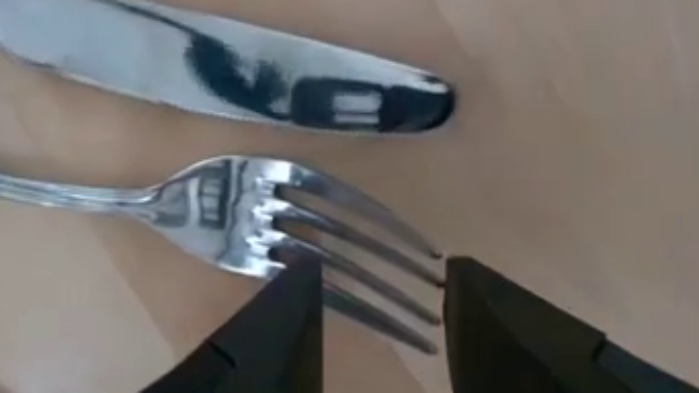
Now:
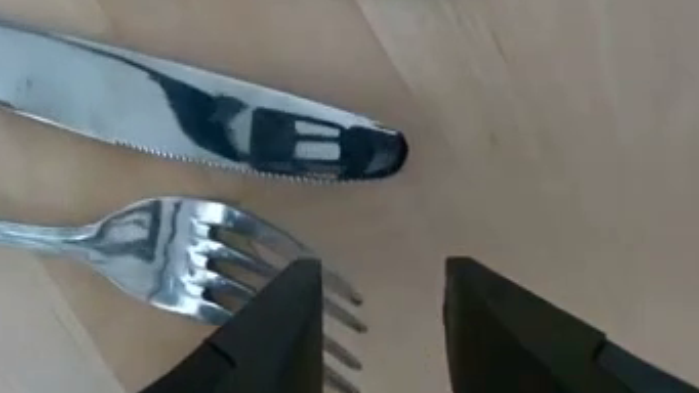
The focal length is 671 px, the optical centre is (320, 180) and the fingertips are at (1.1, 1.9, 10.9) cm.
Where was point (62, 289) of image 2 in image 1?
[118, 252]
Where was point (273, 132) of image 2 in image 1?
[314, 92]
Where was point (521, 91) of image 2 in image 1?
[577, 36]
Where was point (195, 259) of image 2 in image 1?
[261, 219]
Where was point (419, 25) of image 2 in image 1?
out of view
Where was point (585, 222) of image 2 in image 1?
[645, 174]
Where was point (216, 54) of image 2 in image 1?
[256, 7]
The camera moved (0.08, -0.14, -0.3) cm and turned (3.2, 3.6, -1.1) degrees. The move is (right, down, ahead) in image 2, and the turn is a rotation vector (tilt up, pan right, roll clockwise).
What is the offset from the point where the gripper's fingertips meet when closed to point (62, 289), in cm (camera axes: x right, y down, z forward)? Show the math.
In image 1: (118, 252)
Lens distortion: small
Corrected for the turn = (118, 252) rotated by (-3.2, -3.6, 1.1) degrees = (68, 288)
Parallax in x = 68 − 62 = 6 px, too small to triangulate
Depth ≈ 16.1 cm
Right of the camera = (x − centre x) × depth ÷ focal length = (62 − 320) × 16.1 ÷ 671 = -6.2 cm
Down from the camera = (y − centre y) × depth ÷ focal length = (289 − 180) × 16.1 ÷ 671 = 2.6 cm
Offset = (right, down, depth) − fingertips = (-6.2, 2.6, 16.1) − (1.1, 1.9, 10.9) = (-7.3, 0.7, 5.2) cm
Between the fingers? no
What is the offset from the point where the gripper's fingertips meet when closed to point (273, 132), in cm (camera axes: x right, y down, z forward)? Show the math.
In image 1: (314, 92)
Lens distortion: small
Corrected for the turn = (314, 92) rotated by (-3.2, -3.6, 1.1) degrees = (273, 129)
Parallax in y = 129 − 132 = -3 px, too small to triangulate
Depth ≈ 14.2 cm
Right of the camera = (x − centre x) × depth ÷ focal length = (273 − 320) × 14.2 ÷ 671 = -1.0 cm
Down from the camera = (y − centre y) × depth ÷ focal length = (132 − 180) × 14.2 ÷ 671 = -1.0 cm
Offset = (right, down, depth) − fingertips = (-1.0, -1.0, 14.2) − (1.1, 1.9, 10.9) = (-2.1, -2.9, 3.3) cm
Between the fingers? no
